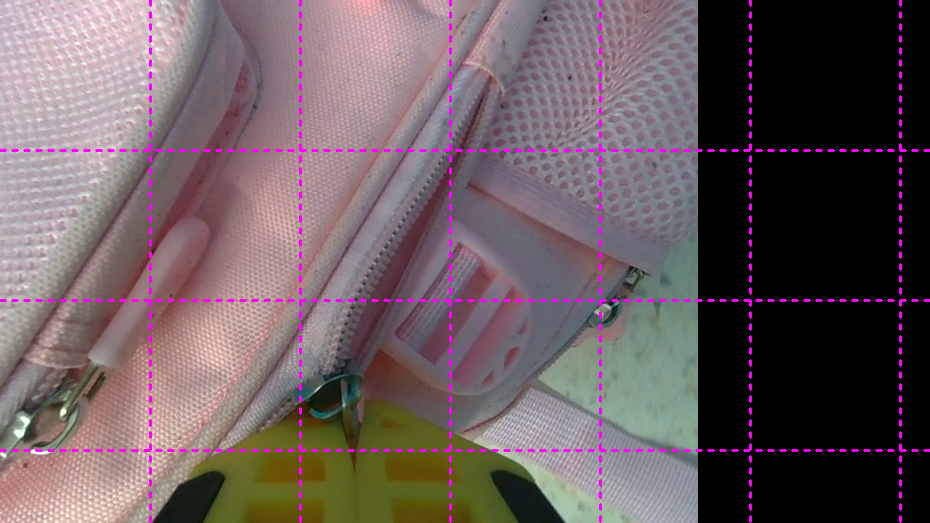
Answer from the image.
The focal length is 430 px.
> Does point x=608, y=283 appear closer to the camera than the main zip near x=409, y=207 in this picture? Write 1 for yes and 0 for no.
0
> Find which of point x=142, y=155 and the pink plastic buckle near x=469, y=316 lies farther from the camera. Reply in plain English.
I'd go with the pink plastic buckle near x=469, y=316.
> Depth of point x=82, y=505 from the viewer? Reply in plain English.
Around 8.7 centimetres.
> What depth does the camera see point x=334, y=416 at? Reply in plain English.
8.2 centimetres, roughly.
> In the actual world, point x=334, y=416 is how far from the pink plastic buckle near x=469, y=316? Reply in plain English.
Just about 3.9 centimetres.
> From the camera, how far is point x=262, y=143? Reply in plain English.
Around 9.5 centimetres.
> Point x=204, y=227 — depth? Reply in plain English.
Its depth is about 8.9 centimetres.
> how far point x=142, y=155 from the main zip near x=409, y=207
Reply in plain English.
Estimated: 5.2 centimetres.
